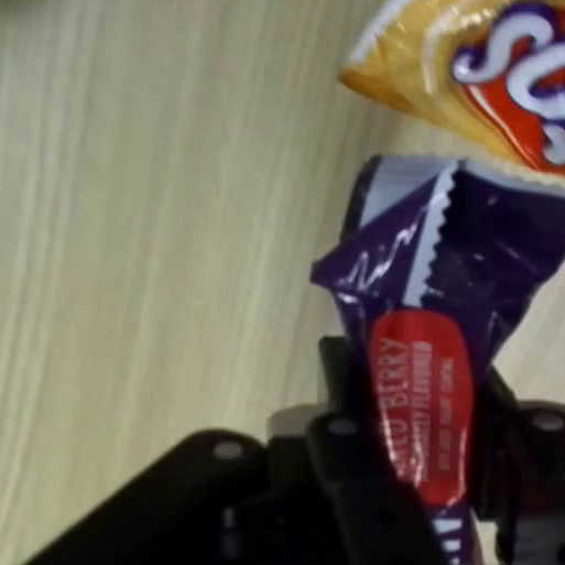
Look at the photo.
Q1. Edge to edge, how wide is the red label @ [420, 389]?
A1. 1.8cm

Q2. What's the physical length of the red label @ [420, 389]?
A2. 3.5cm

